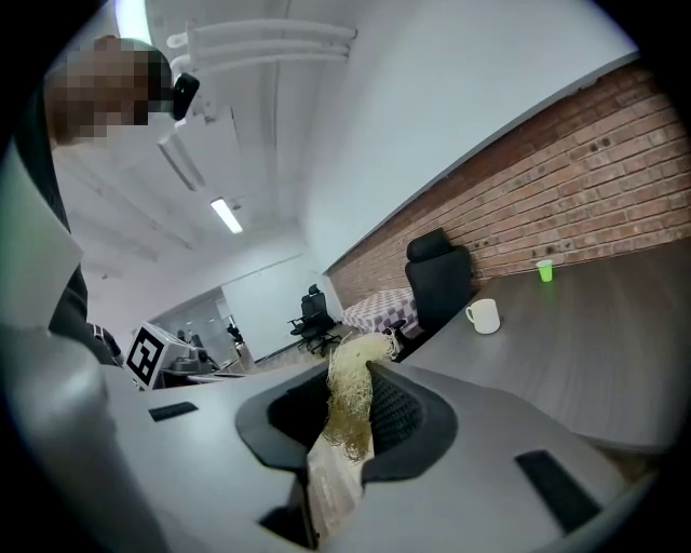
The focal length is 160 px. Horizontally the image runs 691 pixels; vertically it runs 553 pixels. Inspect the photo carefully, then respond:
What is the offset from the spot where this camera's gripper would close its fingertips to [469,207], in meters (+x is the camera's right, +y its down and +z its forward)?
(0.766, -0.493, 0.734)

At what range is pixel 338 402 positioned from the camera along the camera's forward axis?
8.7 cm

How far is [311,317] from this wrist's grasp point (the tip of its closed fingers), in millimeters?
3299

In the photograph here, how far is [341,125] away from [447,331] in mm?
1948

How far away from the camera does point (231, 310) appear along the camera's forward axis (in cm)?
378.1

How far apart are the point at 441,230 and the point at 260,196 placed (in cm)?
336.4

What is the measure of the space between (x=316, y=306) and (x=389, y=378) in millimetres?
3440

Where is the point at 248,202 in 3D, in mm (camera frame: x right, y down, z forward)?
(-2064, -1573, 2922)

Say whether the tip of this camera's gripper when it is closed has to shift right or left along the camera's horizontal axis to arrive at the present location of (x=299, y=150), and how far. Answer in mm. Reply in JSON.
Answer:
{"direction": "left", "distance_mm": 776}

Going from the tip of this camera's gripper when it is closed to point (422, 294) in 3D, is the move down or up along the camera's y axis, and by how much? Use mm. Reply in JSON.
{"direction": "down", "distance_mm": 79}

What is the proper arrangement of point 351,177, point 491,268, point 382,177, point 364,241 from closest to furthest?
point 491,268 < point 382,177 < point 351,177 < point 364,241

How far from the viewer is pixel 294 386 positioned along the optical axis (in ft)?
0.229

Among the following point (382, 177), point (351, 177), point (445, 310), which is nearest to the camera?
point (445, 310)

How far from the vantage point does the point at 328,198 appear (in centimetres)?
223.2

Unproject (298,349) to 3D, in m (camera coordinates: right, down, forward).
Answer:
(-1.223, 1.771, 3.764)

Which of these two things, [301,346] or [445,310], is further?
[301,346]

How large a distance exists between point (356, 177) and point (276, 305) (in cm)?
373.9

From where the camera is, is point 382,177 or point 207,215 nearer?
point 382,177

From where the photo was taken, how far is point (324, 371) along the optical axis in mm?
94

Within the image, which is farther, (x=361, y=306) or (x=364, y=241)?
(x=364, y=241)

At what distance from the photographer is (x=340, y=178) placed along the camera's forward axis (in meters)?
1.751

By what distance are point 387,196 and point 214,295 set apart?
5171 mm

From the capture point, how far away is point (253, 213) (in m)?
3.375

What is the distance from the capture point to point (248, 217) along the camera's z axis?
3460mm

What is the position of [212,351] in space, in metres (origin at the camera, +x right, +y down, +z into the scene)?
(-4.121, 2.236, 3.863)

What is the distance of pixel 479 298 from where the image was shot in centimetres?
70.9

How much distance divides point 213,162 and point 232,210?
4.084 feet
